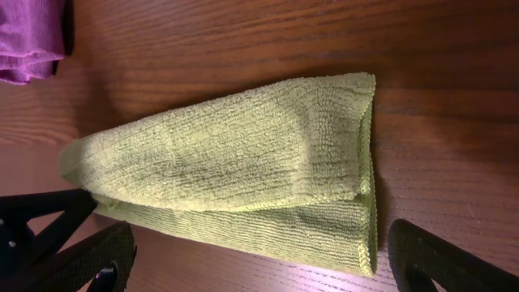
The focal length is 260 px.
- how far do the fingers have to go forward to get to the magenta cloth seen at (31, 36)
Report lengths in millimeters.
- 251 millimetres
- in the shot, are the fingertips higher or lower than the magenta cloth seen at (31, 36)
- lower
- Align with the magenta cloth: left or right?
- left
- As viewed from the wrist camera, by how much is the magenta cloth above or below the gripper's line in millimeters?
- 61 millimetres up
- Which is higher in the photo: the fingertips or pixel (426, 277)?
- the fingertips
